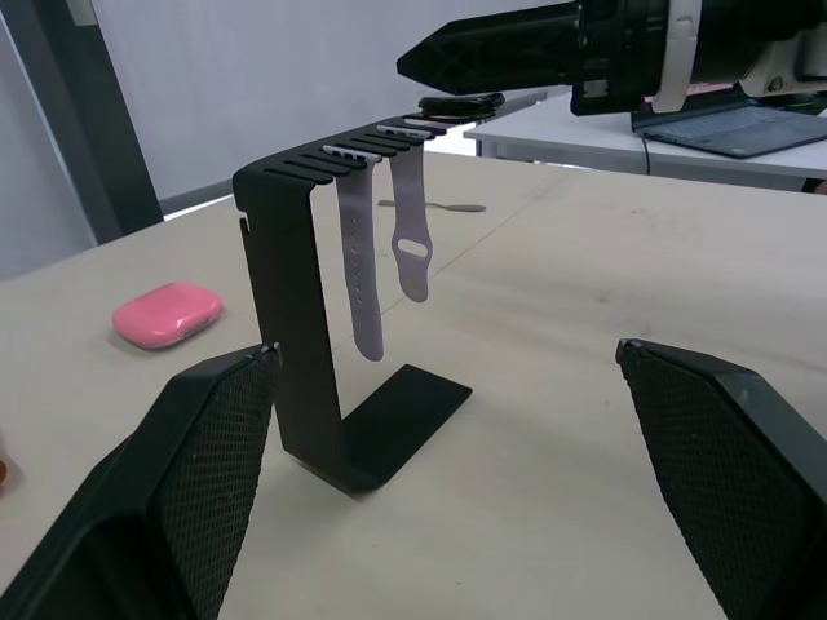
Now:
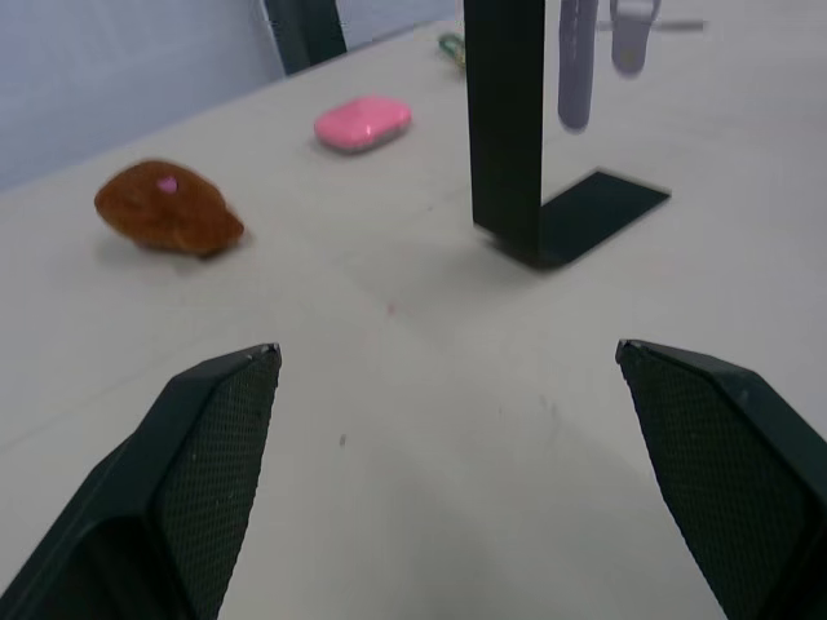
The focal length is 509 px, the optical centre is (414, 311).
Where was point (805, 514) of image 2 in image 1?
on the gripper
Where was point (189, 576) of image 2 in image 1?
on the gripper
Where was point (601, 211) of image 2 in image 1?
[413, 412]
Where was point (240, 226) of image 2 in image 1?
[4, 465]
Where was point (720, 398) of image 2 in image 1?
on the gripper
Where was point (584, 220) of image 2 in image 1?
[398, 424]
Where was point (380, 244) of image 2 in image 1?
hidden
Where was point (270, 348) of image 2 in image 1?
on the gripper
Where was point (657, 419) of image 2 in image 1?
on the gripper
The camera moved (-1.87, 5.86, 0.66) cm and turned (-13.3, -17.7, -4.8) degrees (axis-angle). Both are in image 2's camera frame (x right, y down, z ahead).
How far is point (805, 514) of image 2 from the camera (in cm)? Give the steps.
In image 1: it moves with the camera, so can't triangulate
Estimated depth ≈ 5.8 cm
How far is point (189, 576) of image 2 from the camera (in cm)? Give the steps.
In image 1: it moves with the camera, so can't triangulate
Estimated depth ≈ 6.2 cm
